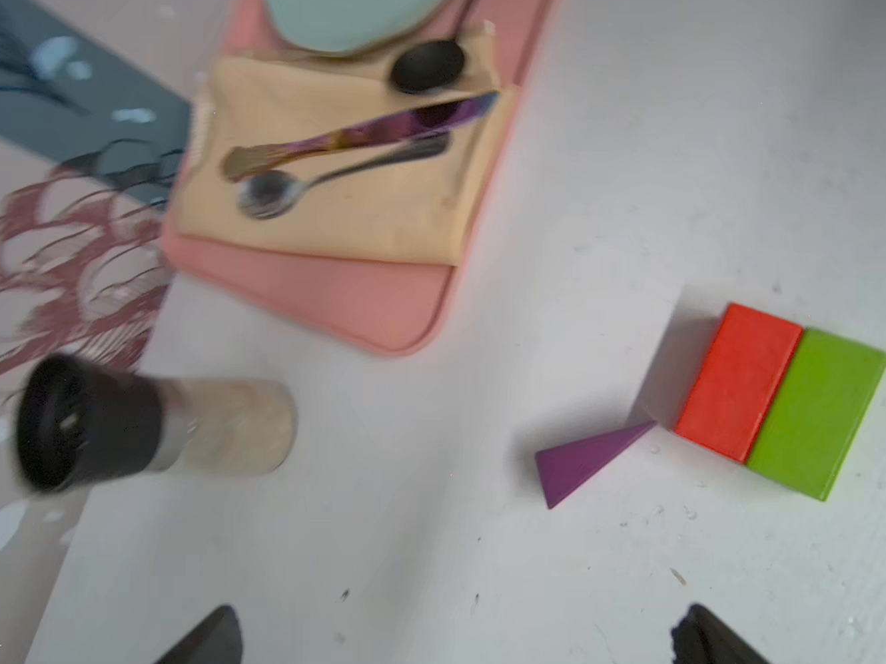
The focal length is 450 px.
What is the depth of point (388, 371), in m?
0.292
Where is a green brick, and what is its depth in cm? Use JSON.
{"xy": [834, 369], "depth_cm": 18.3}
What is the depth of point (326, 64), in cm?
32.9
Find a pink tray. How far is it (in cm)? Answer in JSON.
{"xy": [381, 305], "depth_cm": 29.6}
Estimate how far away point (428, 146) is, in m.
0.293
